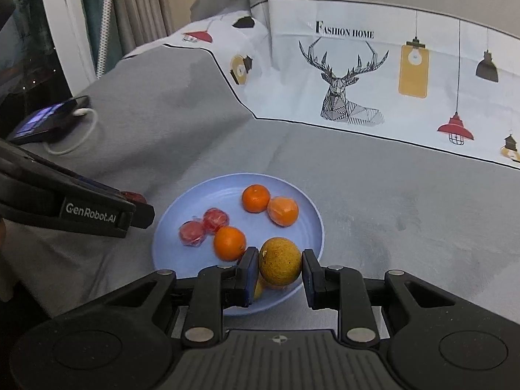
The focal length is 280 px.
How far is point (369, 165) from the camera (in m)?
0.418
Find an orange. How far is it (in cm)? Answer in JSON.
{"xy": [255, 195], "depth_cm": 34.3}
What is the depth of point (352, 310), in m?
0.068
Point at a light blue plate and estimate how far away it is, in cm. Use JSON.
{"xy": [221, 192], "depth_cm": 37.0}
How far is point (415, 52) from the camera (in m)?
0.471
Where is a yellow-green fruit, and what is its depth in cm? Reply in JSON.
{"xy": [280, 257], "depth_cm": 12.5}
